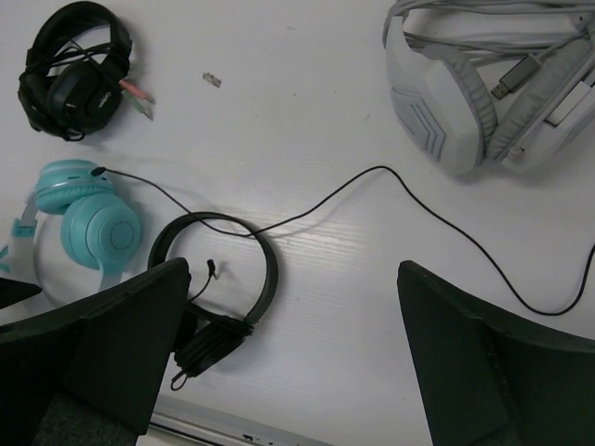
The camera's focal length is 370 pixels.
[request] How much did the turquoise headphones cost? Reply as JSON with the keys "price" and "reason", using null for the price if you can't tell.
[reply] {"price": null, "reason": "The photo doesn't show what the headphones cost."}
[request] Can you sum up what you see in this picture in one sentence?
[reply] Several headphones in black, turquoise and grey-white lie on a pale surface with their cables, while dark gripper fingers reach in from the bottom of the view.
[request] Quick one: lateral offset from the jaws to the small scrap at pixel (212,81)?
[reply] 113 mm left.
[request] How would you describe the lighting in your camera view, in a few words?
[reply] Dim and somewhat uneven
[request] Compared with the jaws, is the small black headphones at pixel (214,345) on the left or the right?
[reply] Left.
